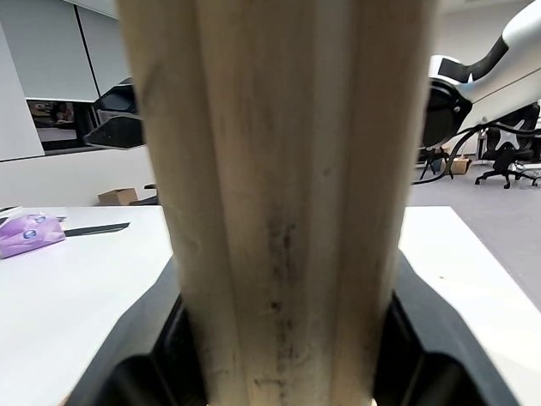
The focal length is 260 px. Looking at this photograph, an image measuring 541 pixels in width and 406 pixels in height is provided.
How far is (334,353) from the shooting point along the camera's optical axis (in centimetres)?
5.9

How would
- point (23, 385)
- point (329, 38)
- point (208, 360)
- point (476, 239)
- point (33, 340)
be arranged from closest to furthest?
1. point (329, 38)
2. point (208, 360)
3. point (23, 385)
4. point (33, 340)
5. point (476, 239)

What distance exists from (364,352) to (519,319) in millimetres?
294

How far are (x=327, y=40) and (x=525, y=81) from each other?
296 mm

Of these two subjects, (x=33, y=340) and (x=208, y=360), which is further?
(x=33, y=340)

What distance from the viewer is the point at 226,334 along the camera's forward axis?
5.9 centimetres

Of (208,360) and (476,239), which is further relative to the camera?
(476,239)

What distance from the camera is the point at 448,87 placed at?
0.812ft

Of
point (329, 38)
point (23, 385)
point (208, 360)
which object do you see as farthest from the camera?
point (23, 385)

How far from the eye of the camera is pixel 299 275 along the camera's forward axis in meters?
0.053

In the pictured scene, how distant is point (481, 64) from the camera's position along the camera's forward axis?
0.246m

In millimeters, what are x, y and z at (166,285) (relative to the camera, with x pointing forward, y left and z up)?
(66, 26, -21)

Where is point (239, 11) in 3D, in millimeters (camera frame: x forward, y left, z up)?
(41, 5, 28)

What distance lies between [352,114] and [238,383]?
0.216 ft

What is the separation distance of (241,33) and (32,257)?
69.3 cm

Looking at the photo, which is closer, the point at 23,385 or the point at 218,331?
the point at 218,331

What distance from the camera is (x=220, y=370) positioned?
0.062 metres

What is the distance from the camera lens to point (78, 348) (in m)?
0.268

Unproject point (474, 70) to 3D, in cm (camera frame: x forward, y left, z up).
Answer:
(24.9, -19.5, 12.6)

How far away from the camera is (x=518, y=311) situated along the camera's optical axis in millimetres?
247

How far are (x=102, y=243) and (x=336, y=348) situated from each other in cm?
63.7

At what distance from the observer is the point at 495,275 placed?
1.020ft

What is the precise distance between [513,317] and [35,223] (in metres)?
0.847
